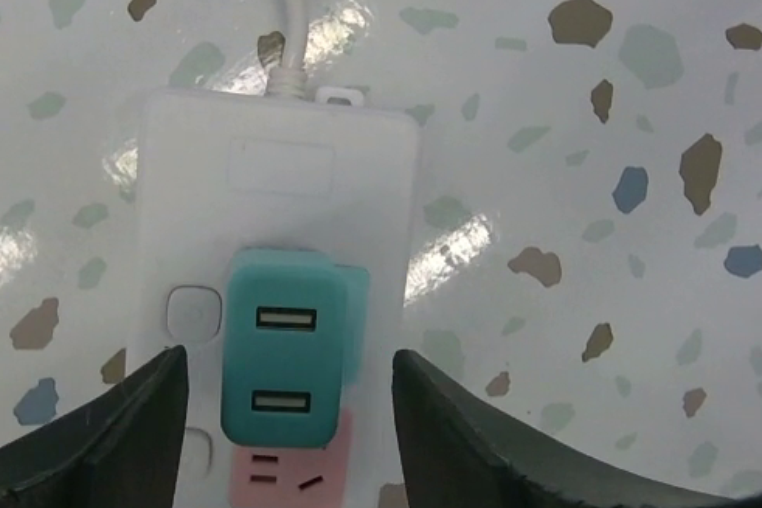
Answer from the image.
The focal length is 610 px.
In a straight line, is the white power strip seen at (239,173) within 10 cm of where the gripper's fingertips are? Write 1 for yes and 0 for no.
1
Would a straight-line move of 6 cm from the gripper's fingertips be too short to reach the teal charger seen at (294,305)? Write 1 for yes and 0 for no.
0
